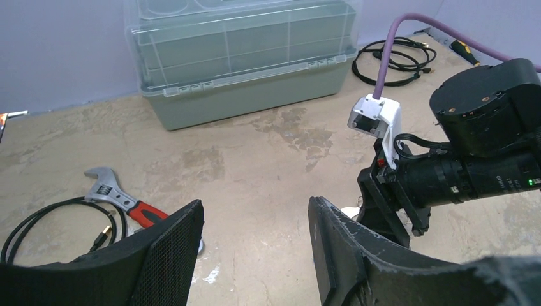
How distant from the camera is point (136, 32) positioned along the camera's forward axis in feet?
1.318

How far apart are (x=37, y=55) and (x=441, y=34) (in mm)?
1052

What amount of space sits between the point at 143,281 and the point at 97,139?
1.881 feet

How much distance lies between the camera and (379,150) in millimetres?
307

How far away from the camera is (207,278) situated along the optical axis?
38.2 centimetres

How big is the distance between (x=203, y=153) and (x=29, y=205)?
292 mm

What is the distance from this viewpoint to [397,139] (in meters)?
0.283

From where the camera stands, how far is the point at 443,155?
0.267 meters

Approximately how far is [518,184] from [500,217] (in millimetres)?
288

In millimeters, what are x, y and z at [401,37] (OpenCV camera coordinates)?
(368, -341, 788)

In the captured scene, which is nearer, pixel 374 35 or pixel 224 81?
pixel 224 81

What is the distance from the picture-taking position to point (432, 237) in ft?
1.403

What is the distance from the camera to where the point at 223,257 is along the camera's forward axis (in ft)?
1.318

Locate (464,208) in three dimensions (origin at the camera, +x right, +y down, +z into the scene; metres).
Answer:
(0.322, 0.091, 0.460)

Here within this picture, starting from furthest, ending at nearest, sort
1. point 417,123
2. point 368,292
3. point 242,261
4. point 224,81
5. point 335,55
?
point 417,123
point 335,55
point 224,81
point 242,261
point 368,292

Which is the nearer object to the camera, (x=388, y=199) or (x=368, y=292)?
(x=368, y=292)

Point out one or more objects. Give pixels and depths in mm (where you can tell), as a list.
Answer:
- black cable [30,220]
- red-handled wrench [118,194]: 451 mm

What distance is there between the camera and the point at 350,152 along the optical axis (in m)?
0.532
